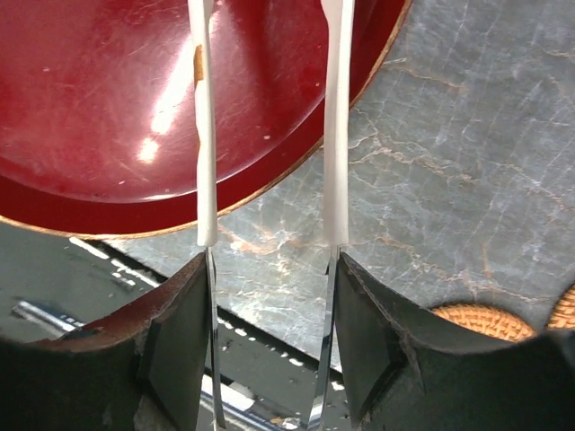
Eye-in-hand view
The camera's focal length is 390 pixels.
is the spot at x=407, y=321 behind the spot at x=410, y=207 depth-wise No.
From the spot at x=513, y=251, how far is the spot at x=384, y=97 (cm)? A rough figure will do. 11 centimeters.
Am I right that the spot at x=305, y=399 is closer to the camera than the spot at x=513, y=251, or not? No.
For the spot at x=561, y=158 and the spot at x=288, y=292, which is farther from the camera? The spot at x=288, y=292.
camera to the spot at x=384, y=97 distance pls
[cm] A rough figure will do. 19 centimeters.
